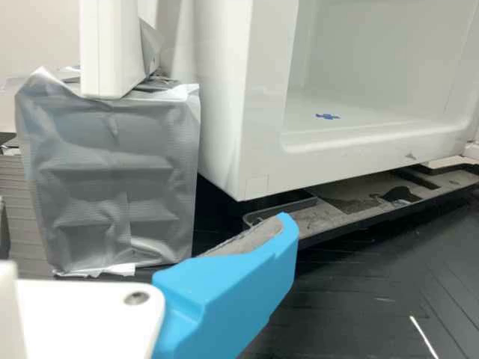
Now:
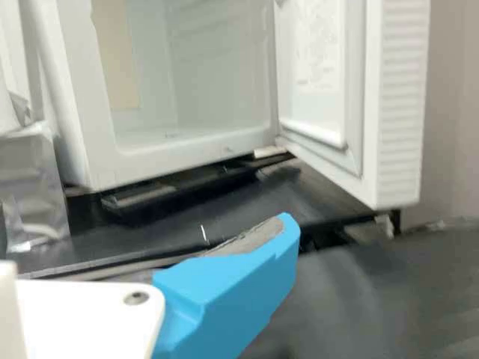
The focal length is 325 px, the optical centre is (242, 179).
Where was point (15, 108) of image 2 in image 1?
[143, 46]
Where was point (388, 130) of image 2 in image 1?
out of view
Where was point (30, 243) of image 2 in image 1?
[136, 263]
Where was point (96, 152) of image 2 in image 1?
[252, 145]
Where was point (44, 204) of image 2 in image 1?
[165, 213]
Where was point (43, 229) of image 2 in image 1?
[158, 246]
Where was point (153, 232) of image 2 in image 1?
[322, 299]
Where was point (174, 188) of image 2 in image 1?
[346, 215]
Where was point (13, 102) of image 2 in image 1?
[143, 35]
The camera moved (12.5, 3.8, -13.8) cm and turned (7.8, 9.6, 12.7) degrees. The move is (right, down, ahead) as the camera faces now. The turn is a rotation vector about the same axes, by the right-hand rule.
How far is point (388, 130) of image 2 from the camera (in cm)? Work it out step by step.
Same point in image 1: out of view, so can't triangulate
Depth by eye ≈ 22.7 cm
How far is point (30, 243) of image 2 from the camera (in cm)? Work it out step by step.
Same point in image 1: (136, 263)
Lens distortion: small
With the camera's turn undone = (136, 263) rotated by (-7.8, -9.6, -12.7) degrees = (94, 351)
Shift in y = 351 - 243 = 108 px
Pixels from centre = 351 - 179 = 172 px
Depth = (focal length · move down - pixels from centre · move ahead) / shift = (325 · 3.8 - 172 · (-13.8)) / 108 = (1235 - (-2373.6)) / 108 = 3608.6 / 108 = 33.4 cm
